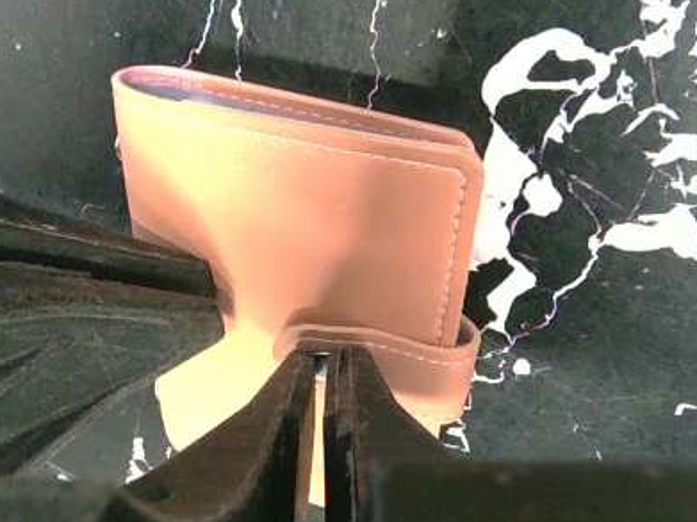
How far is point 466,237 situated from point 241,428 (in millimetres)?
55

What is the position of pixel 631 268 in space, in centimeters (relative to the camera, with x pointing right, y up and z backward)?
(5.5, -0.1, -13.6)

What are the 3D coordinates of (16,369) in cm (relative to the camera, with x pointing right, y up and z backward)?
(-5.9, -1.9, -12.4)

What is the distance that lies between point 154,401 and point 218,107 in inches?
4.53

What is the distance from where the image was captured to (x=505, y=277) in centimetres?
14.7

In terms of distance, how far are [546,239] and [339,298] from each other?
43mm

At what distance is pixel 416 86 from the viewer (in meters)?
0.132

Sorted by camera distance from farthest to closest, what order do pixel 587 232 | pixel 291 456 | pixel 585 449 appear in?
pixel 585 449 → pixel 587 232 → pixel 291 456

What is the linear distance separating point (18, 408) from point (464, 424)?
0.101 meters

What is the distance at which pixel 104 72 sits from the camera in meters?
0.156

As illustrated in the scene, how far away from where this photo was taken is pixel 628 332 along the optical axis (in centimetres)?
14.3

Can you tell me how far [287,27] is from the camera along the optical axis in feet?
0.443

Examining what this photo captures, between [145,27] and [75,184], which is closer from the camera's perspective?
[145,27]

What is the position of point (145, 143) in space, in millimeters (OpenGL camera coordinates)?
(-41, 23, -141)

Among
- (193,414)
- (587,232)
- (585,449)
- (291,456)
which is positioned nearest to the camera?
(291,456)

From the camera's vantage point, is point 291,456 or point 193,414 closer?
point 291,456

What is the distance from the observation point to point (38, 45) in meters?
0.159

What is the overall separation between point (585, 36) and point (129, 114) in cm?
8.7

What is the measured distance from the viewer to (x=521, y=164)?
0.133 meters

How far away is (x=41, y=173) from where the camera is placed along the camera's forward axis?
180 mm

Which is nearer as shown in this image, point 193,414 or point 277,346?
point 277,346

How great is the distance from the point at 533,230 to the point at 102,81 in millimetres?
99

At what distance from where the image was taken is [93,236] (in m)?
0.136
